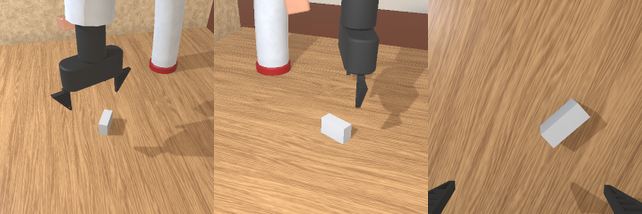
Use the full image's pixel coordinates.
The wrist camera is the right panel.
the block @ (563, 122) depth from viewpoint - 21.4 cm.
pixel (591, 125) depth from viewpoint - 25.0 cm.
pixel (492, 53) depth from viewpoint - 23.1 cm.
pixel (562, 74) depth from viewpoint - 23.7 cm.
pixel (428, 97) depth from viewpoint - 24.0 cm.
